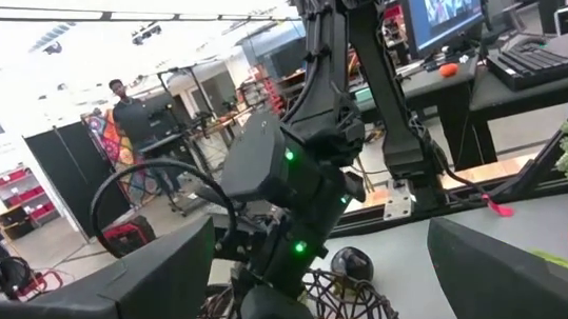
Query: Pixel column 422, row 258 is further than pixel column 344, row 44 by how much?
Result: roughly 111 millimeters
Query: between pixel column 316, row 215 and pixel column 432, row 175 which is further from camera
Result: pixel column 432, row 175
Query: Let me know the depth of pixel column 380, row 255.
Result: roughly 543 millimeters
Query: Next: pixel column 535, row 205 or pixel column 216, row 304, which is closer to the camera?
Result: pixel column 535, row 205
